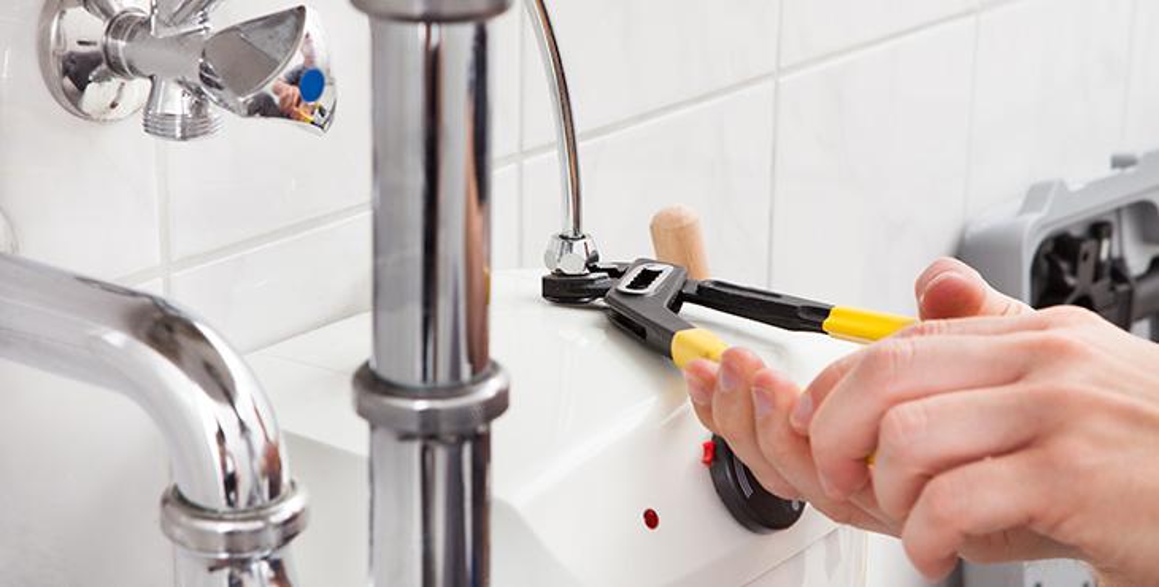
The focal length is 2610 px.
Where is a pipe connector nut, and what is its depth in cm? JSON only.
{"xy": [432, 403], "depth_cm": 75.7}
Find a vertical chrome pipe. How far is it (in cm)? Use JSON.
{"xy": [432, 202], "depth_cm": 75.1}
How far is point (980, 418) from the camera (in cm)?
92.7
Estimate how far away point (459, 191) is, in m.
0.754
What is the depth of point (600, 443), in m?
1.084
